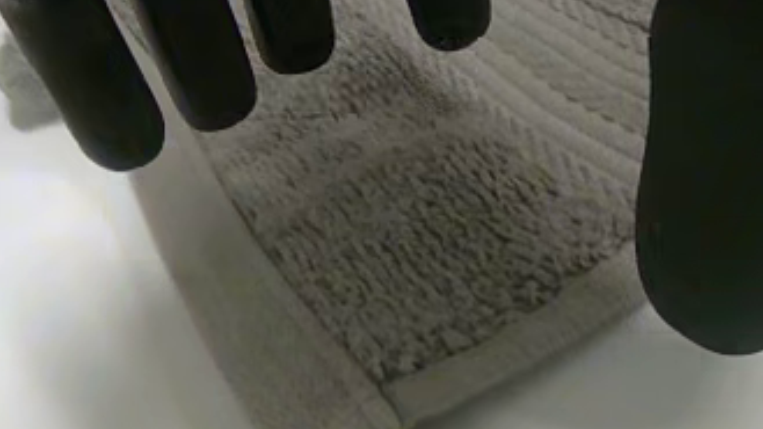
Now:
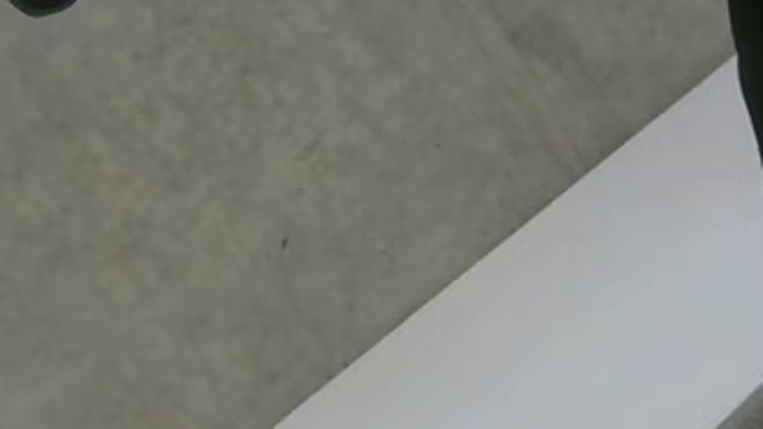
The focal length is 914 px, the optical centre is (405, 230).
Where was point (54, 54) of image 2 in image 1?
out of view
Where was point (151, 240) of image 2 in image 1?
out of view
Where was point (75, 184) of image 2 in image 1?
out of view
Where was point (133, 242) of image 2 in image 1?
out of view
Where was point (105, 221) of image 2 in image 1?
out of view
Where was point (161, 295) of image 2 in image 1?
out of view
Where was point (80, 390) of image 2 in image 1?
out of view
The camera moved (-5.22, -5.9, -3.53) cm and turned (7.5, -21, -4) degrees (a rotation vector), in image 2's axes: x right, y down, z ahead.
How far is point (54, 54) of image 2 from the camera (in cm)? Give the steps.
In image 1: out of view, so can't triangulate
Depth by eye ≈ 59.9 cm
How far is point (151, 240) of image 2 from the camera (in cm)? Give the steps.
In image 1: out of view, so can't triangulate
Depth by eye ≈ 64.1 cm
